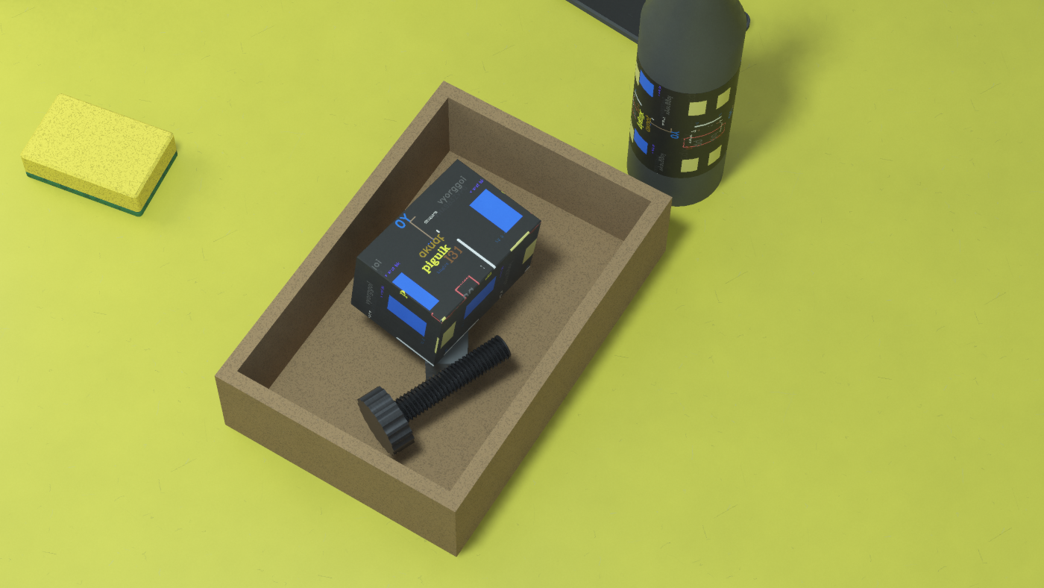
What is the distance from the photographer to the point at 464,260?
5.275 ft

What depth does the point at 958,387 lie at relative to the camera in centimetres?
167.6

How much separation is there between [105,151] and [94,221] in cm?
5.5

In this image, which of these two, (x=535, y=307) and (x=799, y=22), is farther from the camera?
(x=799, y=22)

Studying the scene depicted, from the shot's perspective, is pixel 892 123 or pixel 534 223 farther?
pixel 892 123

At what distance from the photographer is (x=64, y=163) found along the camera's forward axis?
1.73m

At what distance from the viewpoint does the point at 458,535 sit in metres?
1.58

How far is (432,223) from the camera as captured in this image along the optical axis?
1620mm

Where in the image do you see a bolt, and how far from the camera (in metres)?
[426,395], 1.619 metres

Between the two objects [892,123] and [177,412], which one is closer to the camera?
[177,412]

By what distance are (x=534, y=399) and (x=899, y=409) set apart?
282 millimetres

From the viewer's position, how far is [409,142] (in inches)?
66.58

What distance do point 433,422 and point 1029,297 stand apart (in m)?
0.46

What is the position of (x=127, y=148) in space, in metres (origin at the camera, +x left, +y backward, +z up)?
(0.304, -1.739, 0.112)

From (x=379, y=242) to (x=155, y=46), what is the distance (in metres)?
0.34

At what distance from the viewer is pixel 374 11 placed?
184.7 centimetres

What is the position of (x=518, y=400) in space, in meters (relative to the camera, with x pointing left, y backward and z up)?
(0.002, -1.582, -0.074)

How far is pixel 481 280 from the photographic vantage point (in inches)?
63.05
